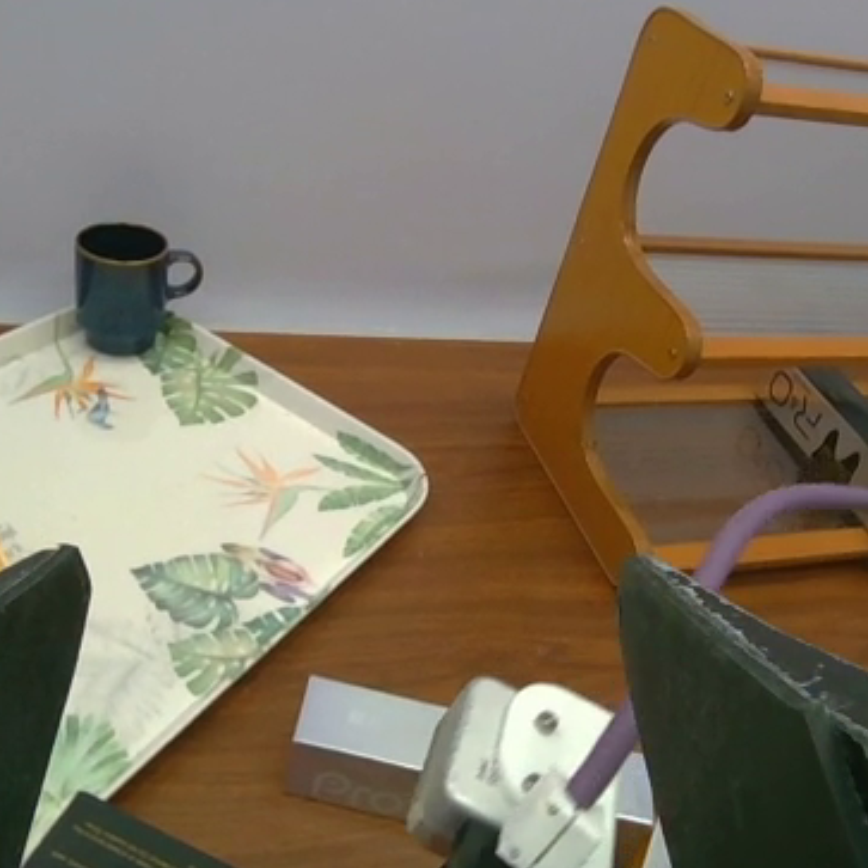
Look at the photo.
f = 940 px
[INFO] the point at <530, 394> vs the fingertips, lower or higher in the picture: higher
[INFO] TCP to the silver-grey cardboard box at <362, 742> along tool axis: 9.3 centimeters
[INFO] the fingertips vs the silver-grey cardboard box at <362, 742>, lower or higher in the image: higher
